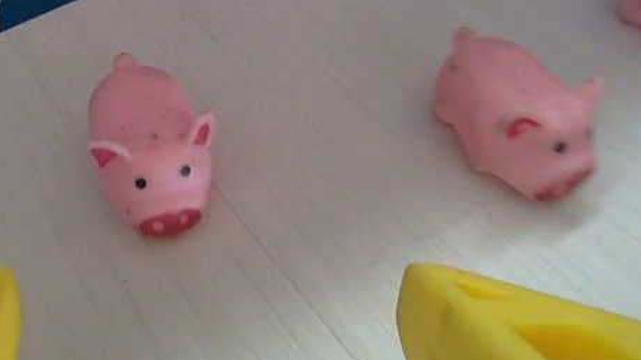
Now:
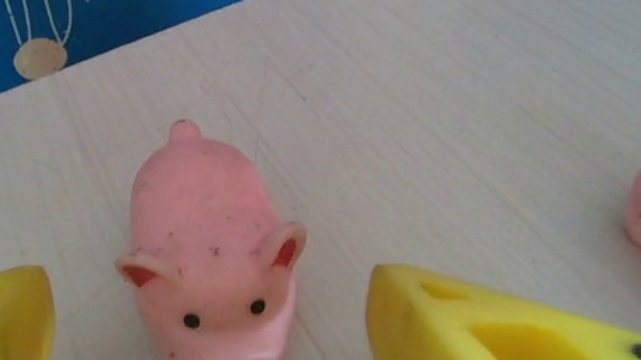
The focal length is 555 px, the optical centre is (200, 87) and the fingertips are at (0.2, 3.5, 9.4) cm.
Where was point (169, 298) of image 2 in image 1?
[124, 170]
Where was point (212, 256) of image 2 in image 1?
[152, 140]
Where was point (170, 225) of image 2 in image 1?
[121, 122]
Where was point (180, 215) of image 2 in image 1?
[127, 116]
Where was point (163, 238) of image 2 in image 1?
[116, 131]
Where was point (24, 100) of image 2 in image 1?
out of view
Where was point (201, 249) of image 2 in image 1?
[144, 136]
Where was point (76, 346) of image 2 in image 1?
[54, 223]
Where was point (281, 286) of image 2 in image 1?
[201, 157]
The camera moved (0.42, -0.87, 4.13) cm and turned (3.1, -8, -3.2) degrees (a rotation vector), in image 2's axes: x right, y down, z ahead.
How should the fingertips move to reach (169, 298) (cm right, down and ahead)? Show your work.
Same point in image 1: (124, 170)
Lens distortion: small
With the camera's turn undone = (124, 170) rotated by (-3.1, 8, 3.2) degrees = (196, 198)
Shift in y = 198 - 298 = -100 px
Pixels from centre = 198 - 87 = 111 px
Depth = (focal length * move down - pixels from centre * move ahead) / shift = (555 * (-0.87) - 111 * 4.13) / (-100) = (-482.85 - 458.43) / (-100) = -941.28 / (-100) = 9.4 cm
Right of the camera = (x - centre x) * depth / focal length = (169 - 200) * 9.4 / 555 = -0.5 cm
Down from the camera = (y - centre y) * depth / focal length = (298 - 87) * 9.4 / 555 = 3.6 cm
Offset = (right, down, depth) - fingertips = (-0.5, 3.6, 9.4) - (0.2, 3.5, 9.4) = (-0.7, 0.1, 0.0) cm
If I closed now, would that point be between the fingertips? yes
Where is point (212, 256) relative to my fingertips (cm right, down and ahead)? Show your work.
Same point in image 1: (152, 140)
Lens distortion: small
With the camera's turn undone = (152, 140) rotated by (-3.1, 8, 3.2) degrees = (226, 170)
Shift in y = 170 - 256 = -86 px
Pixels from centre = 170 - 87 = 83 px
Depth = (focal length * move down - pixels from centre * move ahead) / shift = (555 * (-0.87) - 83 * 4.13) / (-86) = (-482.85 - 342.79) / (-86) = -825.64 / (-86) = 9.6 cm
Right of the camera = (x - centre x) * depth / focal length = (212 - 200) * 9.6 / 555 = 0.2 cm
Down from the camera = (y - centre y) * depth / focal length = (256 - 87) * 9.6 / 555 = 2.9 cm
Offset = (right, down, depth) - fingertips = (0.2, 2.9, 9.6) - (0.2, 3.5, 9.4) = (0.0, -0.6, 0.2) cm
If I closed now, would that point be between the fingertips? yes
